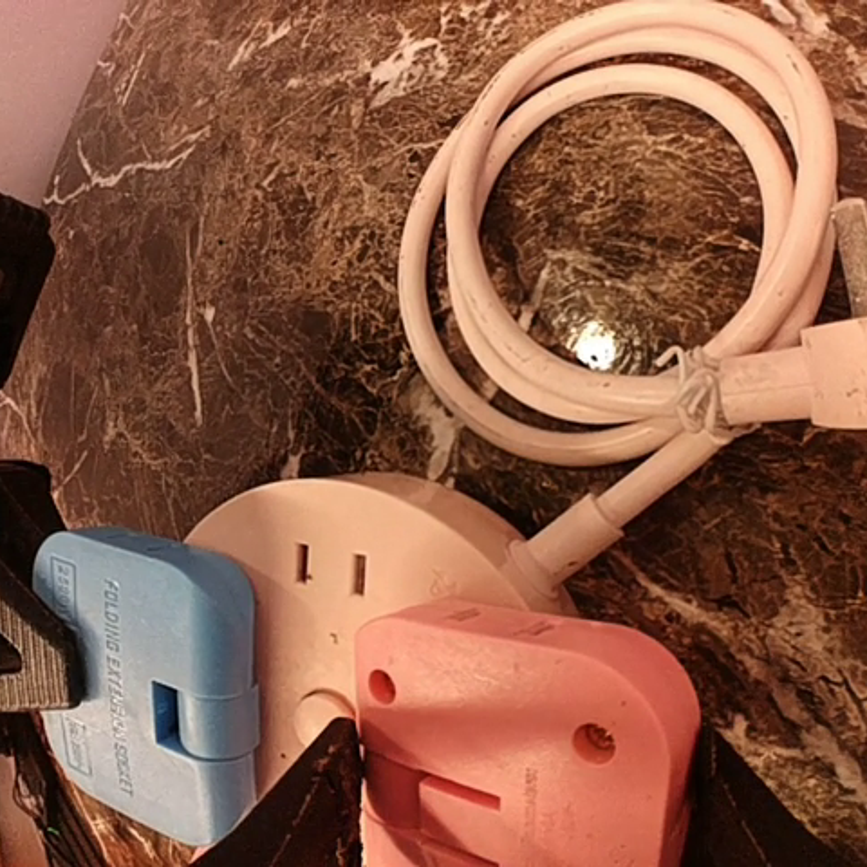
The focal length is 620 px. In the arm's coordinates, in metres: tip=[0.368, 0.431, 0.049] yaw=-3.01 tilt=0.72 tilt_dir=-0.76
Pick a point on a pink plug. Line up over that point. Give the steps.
Pink plug: pixel (526, 736)
Spot straight below the gripper: (518, 748)
Offset right in the picture ≈ 0.010 m
Offset up in the picture ≈ 0.010 m
Picture right, in the arm's axes = (cos(yaw), sin(yaw)) = (cos(-3.01), sin(-3.01)) = (-0.991, -0.131)
Picture up, in the arm's axes = (-sin(yaw), cos(yaw)) = (0.131, -0.991)
Move = offset right × picture right + offset up × picture up = 0.010 × (-0.991, -0.131) + 0.010 × (0.131, -0.991) = (-0.009, -0.011) m
Goal = tip + move = (0.368, 0.431) + (-0.009, -0.011) = (0.359, 0.420) m
Distance to move = √((-0.009)² + (-0.011)²) = 0.014 m
Already lined up (within 0.02 m)? 0.014 < 0.02, so yes
